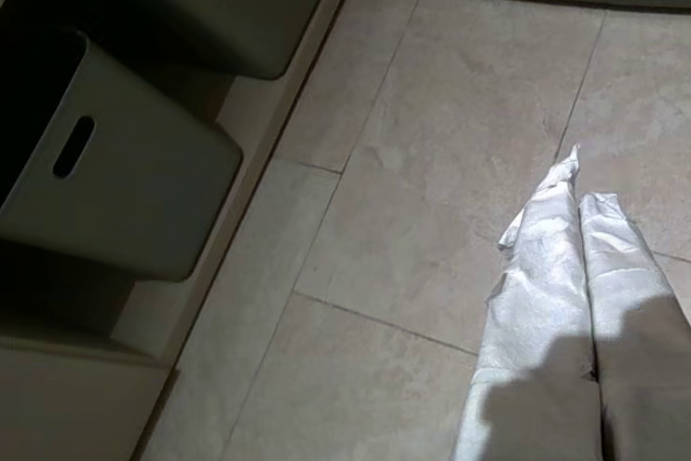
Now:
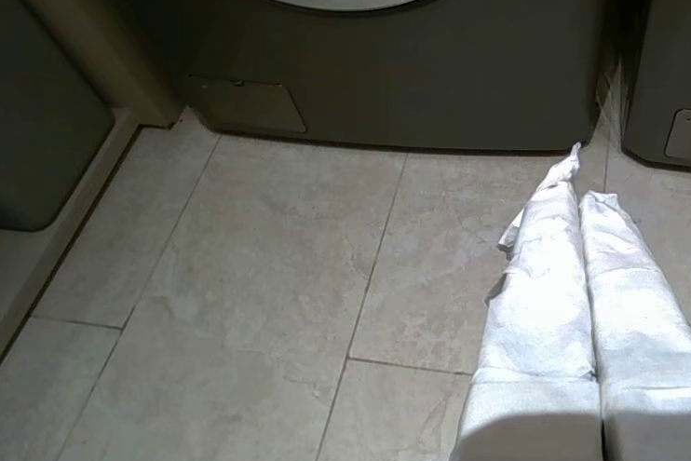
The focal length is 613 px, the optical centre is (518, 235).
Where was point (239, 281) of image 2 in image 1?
[439, 138]
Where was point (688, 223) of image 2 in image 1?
out of view
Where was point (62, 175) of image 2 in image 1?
[290, 28]
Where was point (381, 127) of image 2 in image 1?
out of view
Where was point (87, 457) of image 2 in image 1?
[318, 281]
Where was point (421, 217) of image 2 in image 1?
[616, 83]
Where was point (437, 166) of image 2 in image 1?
[638, 26]
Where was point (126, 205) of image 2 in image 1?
[342, 57]
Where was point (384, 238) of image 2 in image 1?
[576, 104]
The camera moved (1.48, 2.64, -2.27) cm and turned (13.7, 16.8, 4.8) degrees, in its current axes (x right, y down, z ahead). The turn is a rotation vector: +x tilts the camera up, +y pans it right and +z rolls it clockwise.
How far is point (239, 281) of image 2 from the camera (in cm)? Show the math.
Match in image 1: (439, 138)
Lens distortion: small
Without the rotation = (439, 138) rotated by (-13.7, -16.8, -4.8) degrees = (242, 300)
Disparity in y = 300 − 281 = 19 px
Pixels from centre = 300 − 235 = 65 px
Depth = (focal length × move down − pixels from centre × move ahead) ÷ disparity = (613 × 2.64 − 65 × (-2.27)) ÷ 19 = (1618.32 − (-147.55)) ÷ 19 = 1765.87 ÷ 19 = 92.9 cm
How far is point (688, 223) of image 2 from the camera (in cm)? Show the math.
Match in image 1: out of view, so can't triangulate
Depth by eye ≈ 98.4 cm
